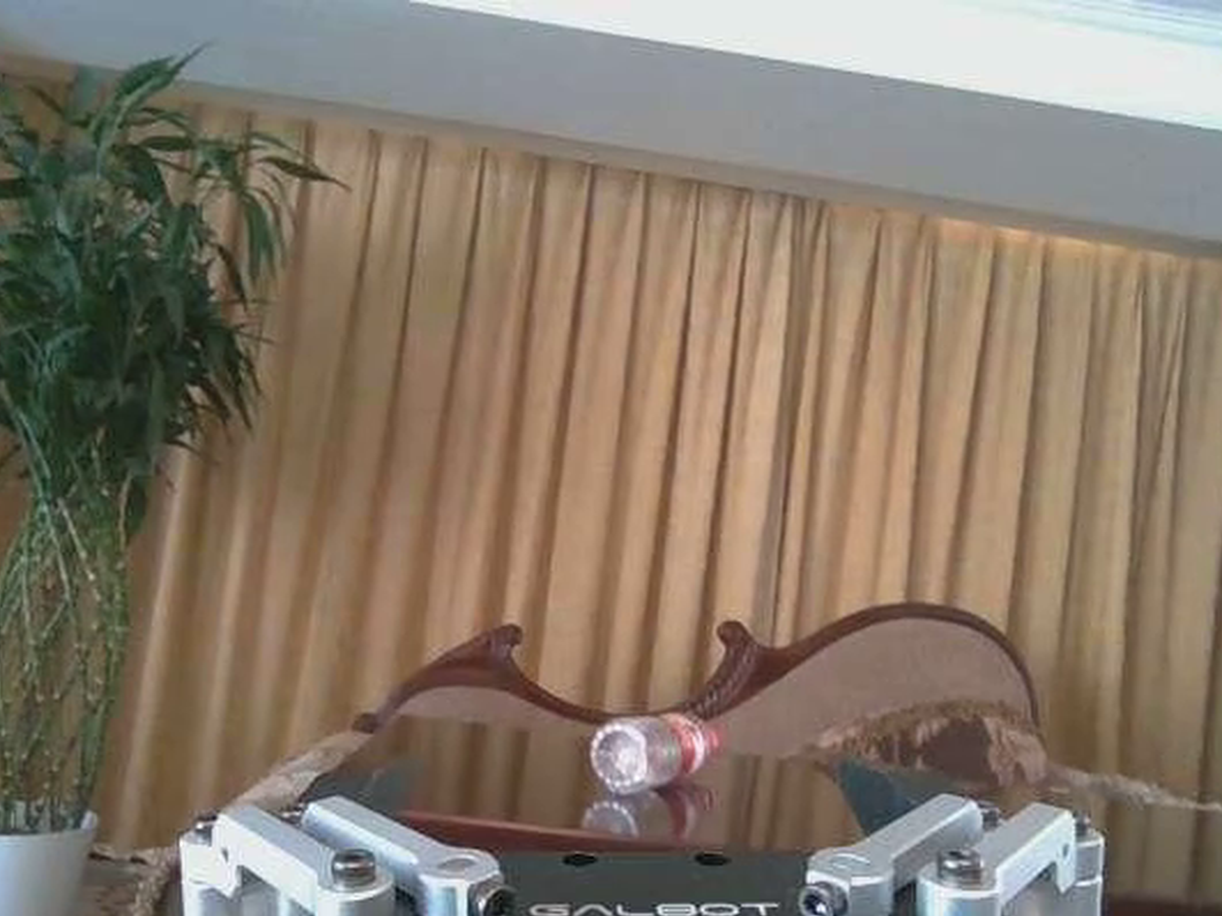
Can the hand, opened 10cm, get around the bottle at x=638, y=753? Yes or no? yes
Compute the depth of the bottle at x=638, y=753 in camera coordinates. (in cm) Number only. 75.1
